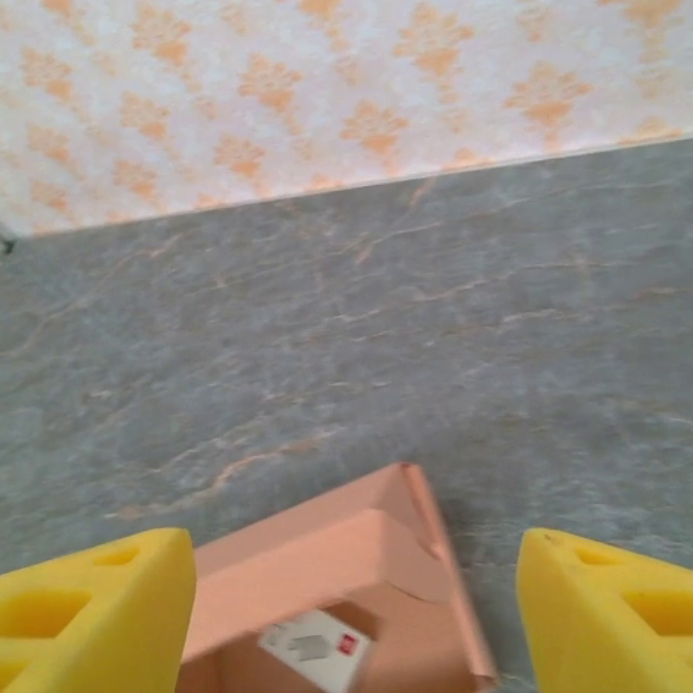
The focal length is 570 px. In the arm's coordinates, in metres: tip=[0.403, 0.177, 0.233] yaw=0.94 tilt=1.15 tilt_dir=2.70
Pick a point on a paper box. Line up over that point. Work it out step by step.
Paper box: pixel (363, 555)
Going straight down, the gripper lands: below the picture
Error right in the picture ≈ -0.030 m
Error up in the picture ≈ 0.026 m
Picture right, in the arm's axes = (cos(yaw), sin(yaw)) = (cos(0.94), sin(0.94)) = (0.590, 0.808)
Picture up, in the arm's axes = (-sin(yaw), cos(yaw)) = (-0.808, 0.590)
Move = error right · picture right + error up · picture up = -0.030 · (0.590, 0.808) + 0.026 · (-0.808, 0.590) = (-0.039, -0.009) m
Goal = tip + move = (0.403, 0.177) + (-0.039, -0.009) = (0.364, 0.168) m
Length of the move = √((-0.039)² + (-0.009)²) = 0.040 m
Lined up before moving (within 0.02 m)? 0.040 ≥ 0.02, so no
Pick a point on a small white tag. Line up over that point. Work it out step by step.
Small white tag: pixel (314, 643)
Going straight down, the gripper lands: below the picture
Error right in the picture ≈ -0.106 m
Error up in the picture ≈ 0.025 m
Picture right, in the arm's axes = (cos(yaw), sin(yaw)) = (cos(0.94), sin(0.94)) = (0.590, 0.808)
Picture up, in the arm's axes = (-sin(yaw), cos(yaw)) = (-0.808, 0.590)
Move = error right · picture right + error up · picture up = -0.106 · (0.590, 0.808) + 0.025 · (-0.808, 0.590) = (-0.083, -0.071) m
Goal = tip + move = (0.403, 0.177) + (-0.083, -0.071) = (0.320, 0.106) m
Length of the move = √((-0.083)² + (-0.071)²) = 0.109 m
Lined up before moving (within 0.02 m)? 0.109 ≥ 0.02, so no
